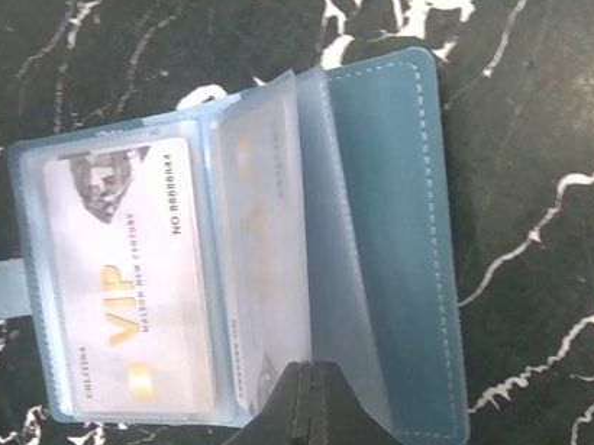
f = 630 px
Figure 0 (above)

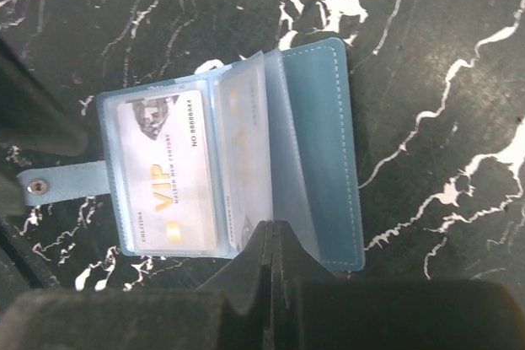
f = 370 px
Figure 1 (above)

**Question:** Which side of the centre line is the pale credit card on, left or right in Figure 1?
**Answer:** left

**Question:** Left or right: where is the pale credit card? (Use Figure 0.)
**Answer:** left

